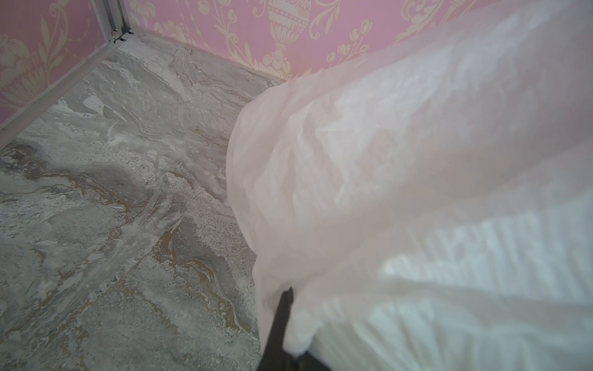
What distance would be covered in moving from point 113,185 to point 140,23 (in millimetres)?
378

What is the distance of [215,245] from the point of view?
242mm

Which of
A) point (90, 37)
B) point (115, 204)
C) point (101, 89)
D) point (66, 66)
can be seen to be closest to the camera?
point (115, 204)

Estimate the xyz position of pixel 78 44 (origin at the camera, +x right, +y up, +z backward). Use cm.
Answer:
(-37.9, 22.5, -36.4)

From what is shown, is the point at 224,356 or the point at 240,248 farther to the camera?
the point at 240,248

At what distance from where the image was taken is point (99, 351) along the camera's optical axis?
0.563 ft

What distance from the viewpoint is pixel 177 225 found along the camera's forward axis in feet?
0.790

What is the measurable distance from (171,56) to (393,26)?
43.0cm

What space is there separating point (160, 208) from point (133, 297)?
0.288 feet

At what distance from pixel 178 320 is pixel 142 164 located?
179 millimetres

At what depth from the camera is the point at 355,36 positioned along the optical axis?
1.393ft

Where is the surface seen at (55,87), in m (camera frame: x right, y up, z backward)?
(-0.387, 0.143, -0.337)

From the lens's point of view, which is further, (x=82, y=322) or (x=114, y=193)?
(x=114, y=193)

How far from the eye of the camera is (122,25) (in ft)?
1.366

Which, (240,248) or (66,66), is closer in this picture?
(240,248)

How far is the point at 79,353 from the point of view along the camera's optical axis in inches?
6.59

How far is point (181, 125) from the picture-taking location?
1.037 ft

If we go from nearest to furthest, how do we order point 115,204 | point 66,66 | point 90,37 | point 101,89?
point 115,204
point 101,89
point 66,66
point 90,37

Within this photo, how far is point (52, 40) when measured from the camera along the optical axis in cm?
32.2

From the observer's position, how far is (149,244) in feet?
0.729

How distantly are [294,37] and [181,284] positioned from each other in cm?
45.1

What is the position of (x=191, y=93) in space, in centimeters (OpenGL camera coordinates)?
(-17.7, 14.2, -35.8)

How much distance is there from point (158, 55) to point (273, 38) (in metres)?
0.223
